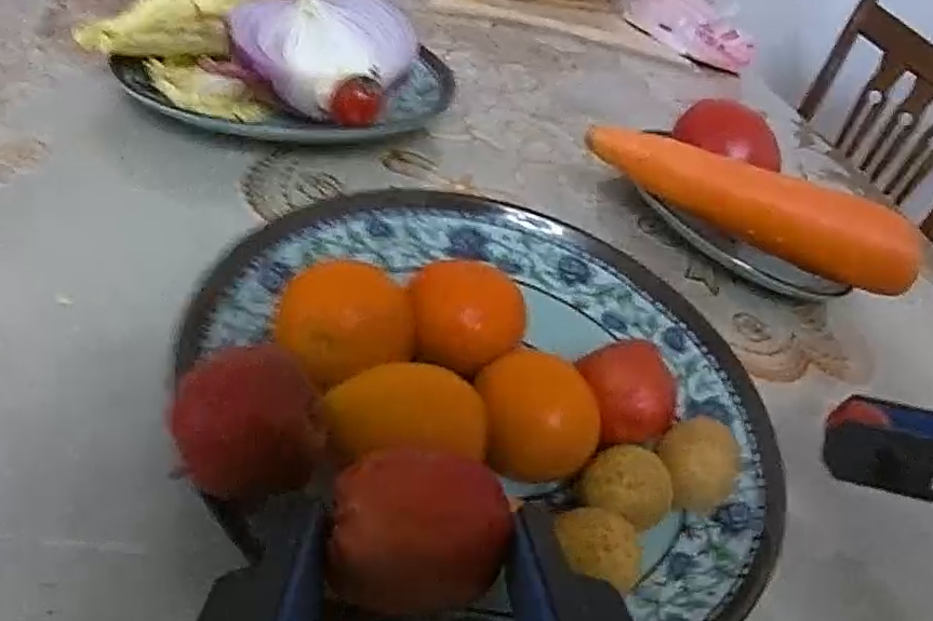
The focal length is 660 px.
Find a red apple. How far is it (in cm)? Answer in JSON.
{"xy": [418, 527], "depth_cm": 10.7}
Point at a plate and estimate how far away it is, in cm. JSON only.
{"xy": [746, 468], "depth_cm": 17.7}
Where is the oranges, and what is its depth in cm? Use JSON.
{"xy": [347, 320], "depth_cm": 15.3}
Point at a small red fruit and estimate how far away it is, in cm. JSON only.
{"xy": [629, 389], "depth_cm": 16.7}
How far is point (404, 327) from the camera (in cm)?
16.2
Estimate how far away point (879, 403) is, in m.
0.178
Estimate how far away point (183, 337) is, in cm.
16.1
